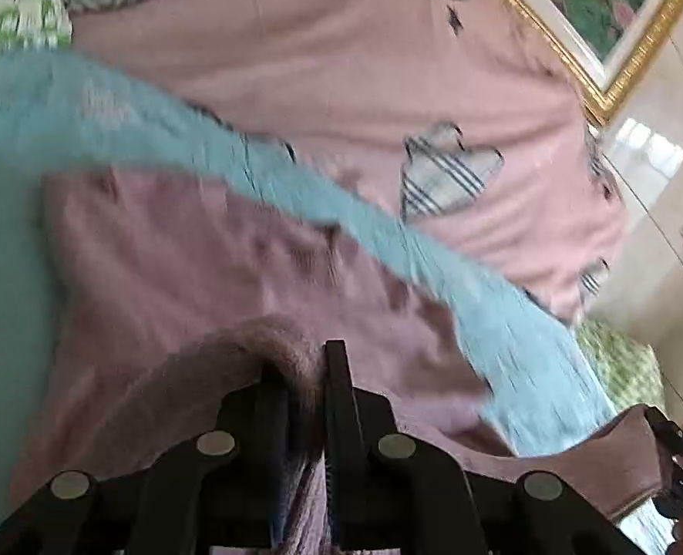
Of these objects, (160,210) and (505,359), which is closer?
(160,210)

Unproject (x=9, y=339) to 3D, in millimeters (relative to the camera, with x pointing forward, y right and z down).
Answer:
(230, -194, 42)

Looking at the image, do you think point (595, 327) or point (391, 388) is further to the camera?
point (595, 327)

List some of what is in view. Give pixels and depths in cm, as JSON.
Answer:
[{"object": "fuzzy mauve knitted sweater", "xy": [193, 283], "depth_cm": 36.8}]

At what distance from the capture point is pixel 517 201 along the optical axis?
0.848 meters

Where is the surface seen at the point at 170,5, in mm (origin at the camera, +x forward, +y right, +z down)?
(466, -198, -317)

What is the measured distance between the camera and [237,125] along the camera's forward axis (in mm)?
593

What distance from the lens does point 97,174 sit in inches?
14.51

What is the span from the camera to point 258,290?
0.418m

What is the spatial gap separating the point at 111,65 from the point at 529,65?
69.6 centimetres

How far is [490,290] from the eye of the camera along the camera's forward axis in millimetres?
811

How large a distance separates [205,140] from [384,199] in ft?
1.024

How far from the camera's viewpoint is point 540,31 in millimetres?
833

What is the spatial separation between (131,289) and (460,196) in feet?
1.992

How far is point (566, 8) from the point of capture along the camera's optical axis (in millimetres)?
823

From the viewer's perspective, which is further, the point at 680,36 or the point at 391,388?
the point at 680,36

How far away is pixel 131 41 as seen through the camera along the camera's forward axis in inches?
18.97

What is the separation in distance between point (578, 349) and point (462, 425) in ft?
1.998
